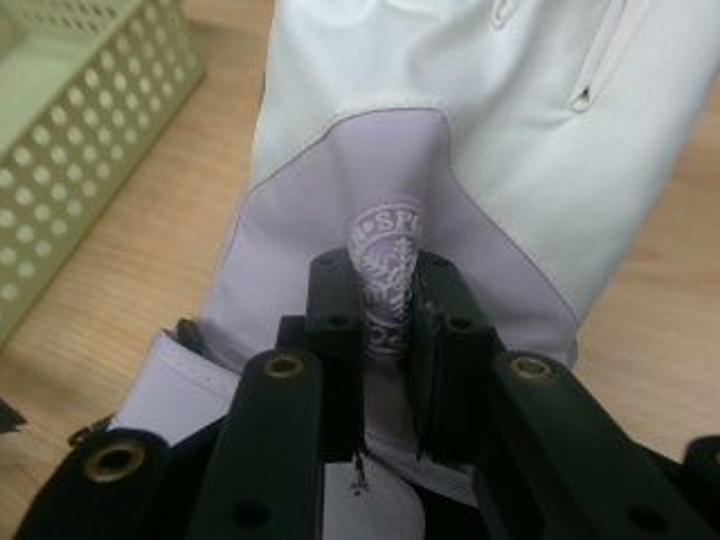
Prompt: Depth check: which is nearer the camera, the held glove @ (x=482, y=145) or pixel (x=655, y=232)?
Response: held glove @ (x=482, y=145)

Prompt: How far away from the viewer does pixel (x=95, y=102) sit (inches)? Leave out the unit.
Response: 10.7

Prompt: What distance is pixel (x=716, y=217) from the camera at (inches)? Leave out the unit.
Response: 10.4

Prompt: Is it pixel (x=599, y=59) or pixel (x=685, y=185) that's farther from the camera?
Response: pixel (x=685, y=185)

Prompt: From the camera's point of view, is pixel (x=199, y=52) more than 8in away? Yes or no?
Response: yes

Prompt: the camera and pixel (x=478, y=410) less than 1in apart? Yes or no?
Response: no

